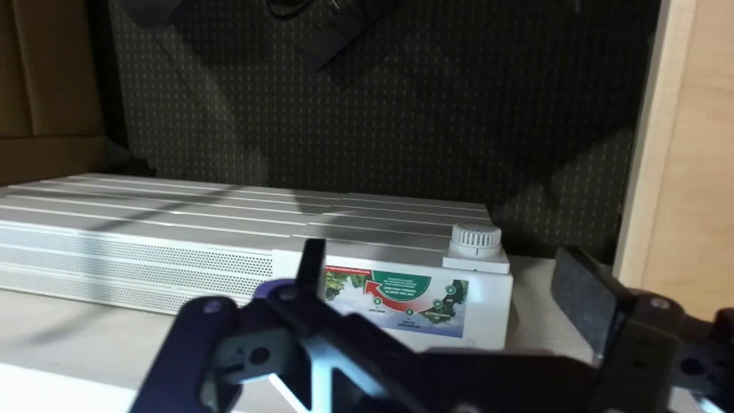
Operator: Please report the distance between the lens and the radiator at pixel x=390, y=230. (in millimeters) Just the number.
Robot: 693
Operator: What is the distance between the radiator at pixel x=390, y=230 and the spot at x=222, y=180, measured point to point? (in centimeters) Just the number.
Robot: 77
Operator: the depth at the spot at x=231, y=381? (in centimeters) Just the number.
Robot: 11
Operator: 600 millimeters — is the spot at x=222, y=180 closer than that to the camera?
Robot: No.
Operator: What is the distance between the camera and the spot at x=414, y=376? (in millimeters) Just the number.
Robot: 78
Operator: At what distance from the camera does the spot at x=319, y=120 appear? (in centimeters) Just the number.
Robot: 118
